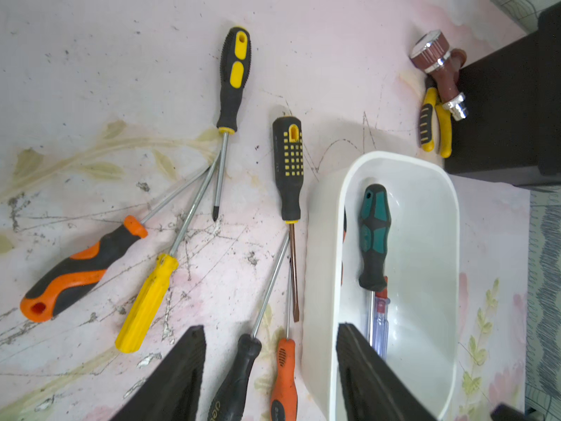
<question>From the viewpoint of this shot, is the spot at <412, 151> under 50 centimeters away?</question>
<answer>yes</answer>
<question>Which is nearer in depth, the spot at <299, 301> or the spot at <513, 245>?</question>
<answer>The spot at <299, 301> is closest.</answer>
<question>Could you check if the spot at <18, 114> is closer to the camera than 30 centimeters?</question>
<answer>yes</answer>
